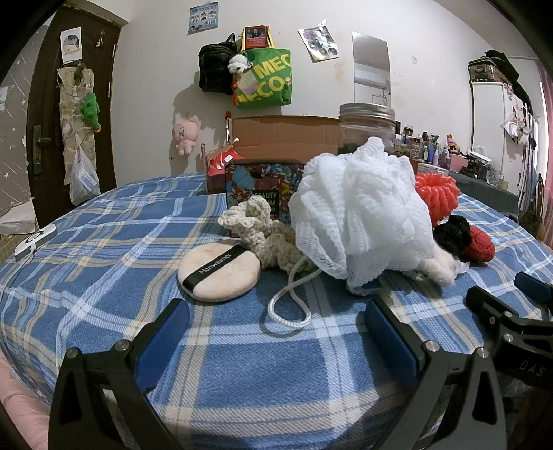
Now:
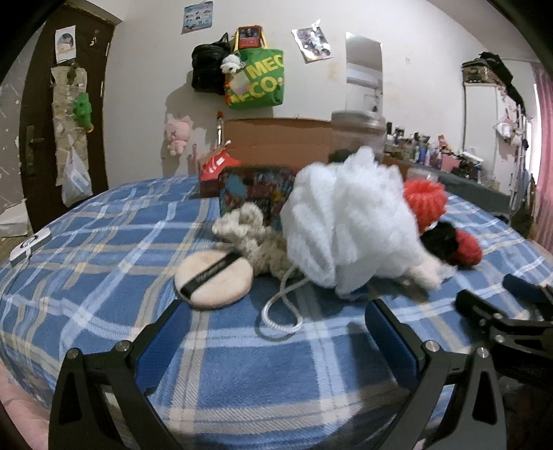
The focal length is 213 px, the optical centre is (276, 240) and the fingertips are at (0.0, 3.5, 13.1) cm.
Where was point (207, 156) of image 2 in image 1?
[214, 153]
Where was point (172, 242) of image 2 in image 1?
[177, 236]
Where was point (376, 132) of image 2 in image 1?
[385, 126]
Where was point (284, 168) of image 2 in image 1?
[293, 161]
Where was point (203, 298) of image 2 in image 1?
[206, 291]
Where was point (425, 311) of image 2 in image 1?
[439, 308]
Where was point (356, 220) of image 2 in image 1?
[367, 208]
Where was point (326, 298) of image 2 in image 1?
[335, 293]
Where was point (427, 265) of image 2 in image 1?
[441, 259]
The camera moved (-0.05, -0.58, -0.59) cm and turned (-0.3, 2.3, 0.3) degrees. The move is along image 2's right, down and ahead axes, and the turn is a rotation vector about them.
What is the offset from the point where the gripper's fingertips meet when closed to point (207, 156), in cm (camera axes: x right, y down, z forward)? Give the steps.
Match in image 1: (214, 153)
Lens distortion: small
Corrected for the turn = (214, 153) rotated by (0.3, -2.3, -0.3) degrees = (204, 151)
Shift in y = 151 - 156 = -5 px, too small to triangulate
Depth ≈ 30.7 cm
Right of the camera ≈ -11.1 cm
Down from the camera ≈ -13.3 cm
Offset = (right, down, depth) - fingertips = (-11.1, -13.3, 30.7) - (0.0, 3.5, 13.1) = (-11.1, -16.8, 17.6) cm
Between the fingers? no
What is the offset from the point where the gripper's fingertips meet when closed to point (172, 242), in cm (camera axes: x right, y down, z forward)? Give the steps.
Match in image 1: (177, 236)
Lens distortion: small
Corrected for the turn = (177, 236) rotated by (0.3, -2.3, -0.3) degrees = (166, 235)
Shift in y = 235 - 242 = -7 px, too small to triangulate
Depth ≈ 19.1 cm
Right of the camera ≈ -10.3 cm
Down from the camera ≈ 0.2 cm
Offset = (right, down, depth) - fingertips = (-10.3, 0.2, 19.1) - (0.0, 3.5, 13.1) = (-10.3, -3.3, 6.0) cm
Between the fingers? no
